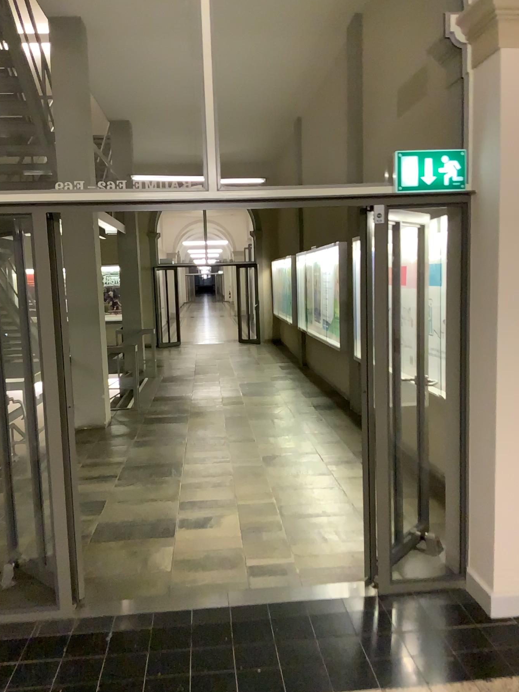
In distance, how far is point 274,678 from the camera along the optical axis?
268 centimetres

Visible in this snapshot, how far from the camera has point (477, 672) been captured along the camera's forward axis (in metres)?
2.68

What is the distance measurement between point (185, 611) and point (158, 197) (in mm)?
2153

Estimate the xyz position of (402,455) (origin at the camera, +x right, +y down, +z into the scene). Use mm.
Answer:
(873, 666, 3763)

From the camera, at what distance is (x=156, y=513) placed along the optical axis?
4586 mm

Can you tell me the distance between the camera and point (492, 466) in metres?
3.07

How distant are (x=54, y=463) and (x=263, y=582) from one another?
1369mm

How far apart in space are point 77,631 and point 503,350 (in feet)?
8.30

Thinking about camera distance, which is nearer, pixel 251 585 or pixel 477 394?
pixel 477 394

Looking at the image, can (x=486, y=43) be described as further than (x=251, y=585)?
No

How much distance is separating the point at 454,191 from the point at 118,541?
119 inches

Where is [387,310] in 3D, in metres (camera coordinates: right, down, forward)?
(0.74, -0.21, 3.52)

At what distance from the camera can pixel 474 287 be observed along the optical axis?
10.3 ft

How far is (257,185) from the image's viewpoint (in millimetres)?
3080

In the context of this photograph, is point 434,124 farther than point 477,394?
Yes

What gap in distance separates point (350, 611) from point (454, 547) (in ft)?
2.87

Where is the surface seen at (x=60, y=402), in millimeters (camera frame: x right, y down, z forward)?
(-1012, 289, 3113)

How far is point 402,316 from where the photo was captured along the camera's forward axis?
3468 mm

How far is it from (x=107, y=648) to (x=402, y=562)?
5.74 feet

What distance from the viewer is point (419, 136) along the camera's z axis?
380 centimetres

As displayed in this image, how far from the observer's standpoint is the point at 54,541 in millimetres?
3370
